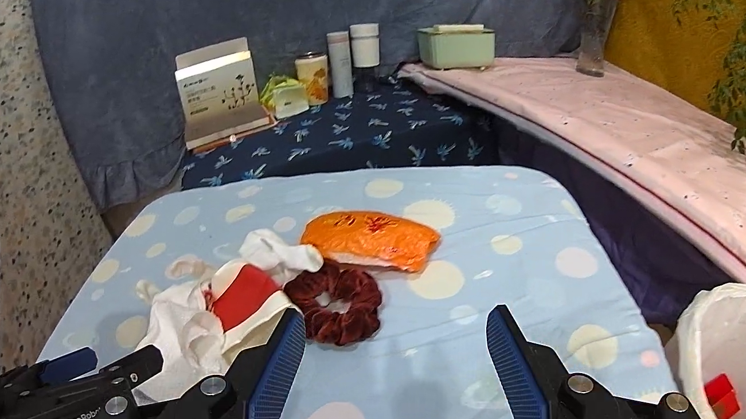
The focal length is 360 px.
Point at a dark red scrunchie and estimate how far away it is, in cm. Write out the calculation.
Location: (344, 285)
Opposite edges: (321, 268), (357, 341)
Size in pixels = √((357 − 321)² + (341 − 268)²) = 81 px
Real size ≈ 6.8 cm
Depth = focal length × real size ÷ size in pixels = 360 × 6.8 ÷ 81 = 30.2 cm
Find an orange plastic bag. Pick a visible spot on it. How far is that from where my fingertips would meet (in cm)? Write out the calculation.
Where the fingertips would meet: pixel (399, 324), depth ≈ 12.9 cm
Orange plastic bag: pixel (360, 238), depth ≈ 34.1 cm
Forward = object depth − fingertip depth = 34.1 − 12.9 = 21.2 cm
Right of the fingertips ≈ -3.6 cm
Down from the fingertips ≈ -2.5 cm
Total distance = √(forward² + right² + down²) = √(21.2² + (-3.6)² + (-2.5)²) = 21.6 cm
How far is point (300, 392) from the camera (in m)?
0.245
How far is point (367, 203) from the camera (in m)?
0.448
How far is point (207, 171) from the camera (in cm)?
63.3
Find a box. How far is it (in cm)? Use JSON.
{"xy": [217, 83], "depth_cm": 78.2}
